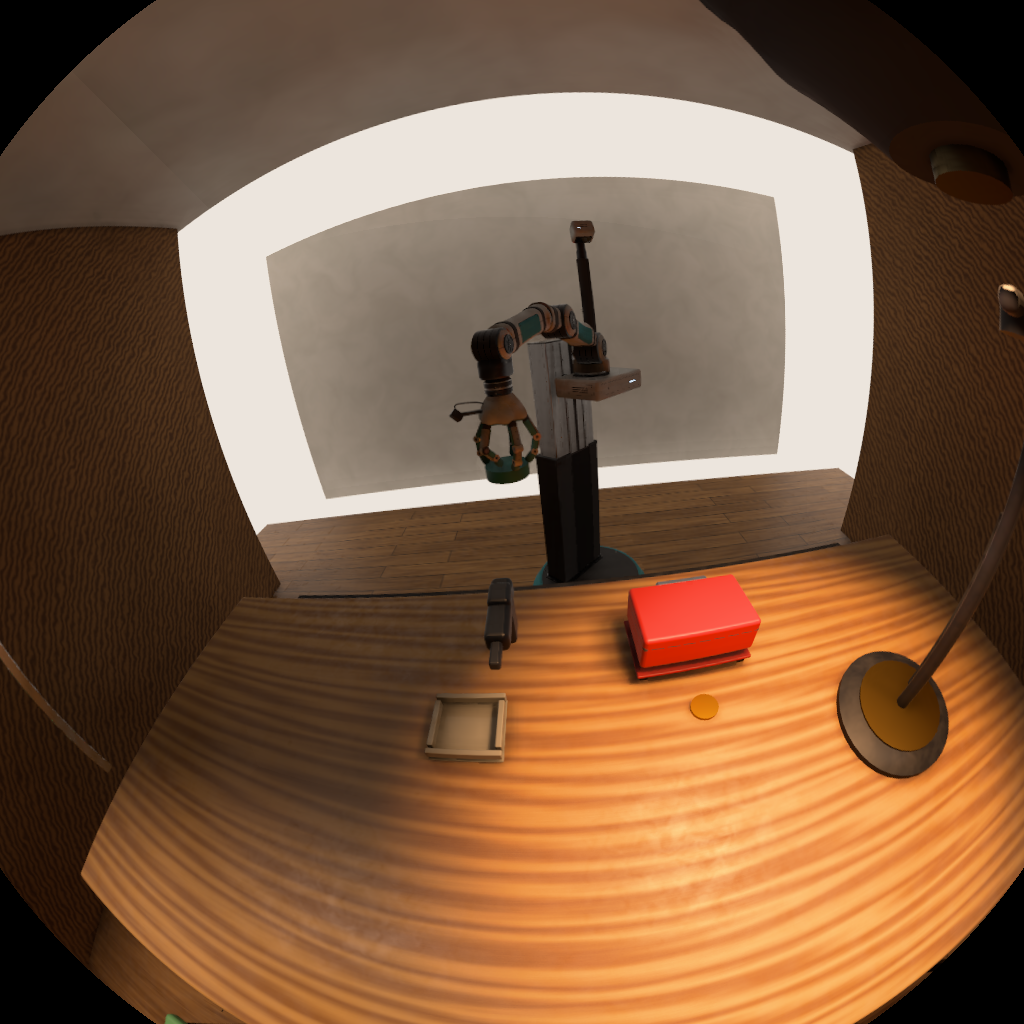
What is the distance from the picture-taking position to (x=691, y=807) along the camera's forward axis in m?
0.469

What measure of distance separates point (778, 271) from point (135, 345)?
17.013 ft

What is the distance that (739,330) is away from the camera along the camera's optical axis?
114.32 inches

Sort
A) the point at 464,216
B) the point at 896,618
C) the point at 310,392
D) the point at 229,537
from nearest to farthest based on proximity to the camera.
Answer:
the point at 896,618 < the point at 229,537 < the point at 464,216 < the point at 310,392

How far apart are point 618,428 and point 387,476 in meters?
2.420

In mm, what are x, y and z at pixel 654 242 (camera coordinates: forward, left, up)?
(2595, -1276, 2413)

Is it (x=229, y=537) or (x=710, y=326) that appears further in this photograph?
(x=710, y=326)

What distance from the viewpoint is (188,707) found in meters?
0.721

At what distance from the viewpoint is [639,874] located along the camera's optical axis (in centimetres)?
38.2

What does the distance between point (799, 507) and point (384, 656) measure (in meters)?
3.203

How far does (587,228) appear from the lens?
3.846 feet

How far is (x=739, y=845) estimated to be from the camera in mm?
373

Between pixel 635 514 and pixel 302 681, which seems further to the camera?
pixel 635 514

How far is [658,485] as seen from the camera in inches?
125.40

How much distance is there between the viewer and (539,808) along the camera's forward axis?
0.530 metres

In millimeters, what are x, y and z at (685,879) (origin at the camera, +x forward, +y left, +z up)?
(351, -281, -596)

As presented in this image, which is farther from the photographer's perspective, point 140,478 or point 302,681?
point 140,478

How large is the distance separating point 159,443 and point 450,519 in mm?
2312

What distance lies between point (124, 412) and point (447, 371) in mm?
2684

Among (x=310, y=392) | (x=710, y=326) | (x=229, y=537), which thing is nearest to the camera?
(x=229, y=537)

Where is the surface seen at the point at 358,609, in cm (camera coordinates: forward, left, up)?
(109.7, 48.6, -30.9)

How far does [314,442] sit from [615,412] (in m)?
3.157

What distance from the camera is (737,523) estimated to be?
2.479 metres
